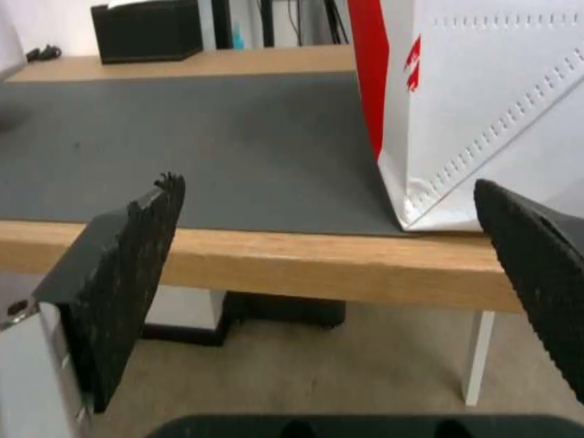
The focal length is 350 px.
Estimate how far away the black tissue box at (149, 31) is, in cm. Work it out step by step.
True size ~ 22.4 cm
Opposite edges: (97, 36), (199, 27)
Size in the image = sqrt((199 - 97)**2 + (36 - 27)**2) = 102 px
Distance from the camera = focal length * true size / size in the image = 350 * 22.4 / 102 = 76.9 cm
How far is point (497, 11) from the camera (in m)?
0.196
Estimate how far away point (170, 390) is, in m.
1.089
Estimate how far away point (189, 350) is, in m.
1.196
